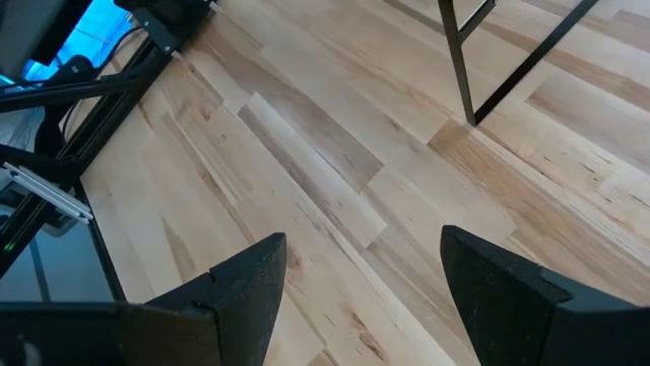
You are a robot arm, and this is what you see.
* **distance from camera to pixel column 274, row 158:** 44 cm
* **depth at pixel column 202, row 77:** 54 cm
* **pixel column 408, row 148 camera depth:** 36 cm
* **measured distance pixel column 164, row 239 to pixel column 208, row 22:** 38 cm
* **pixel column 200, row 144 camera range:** 51 cm
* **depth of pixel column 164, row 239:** 49 cm
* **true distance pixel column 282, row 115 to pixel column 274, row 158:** 6 cm
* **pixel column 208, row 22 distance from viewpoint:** 57 cm
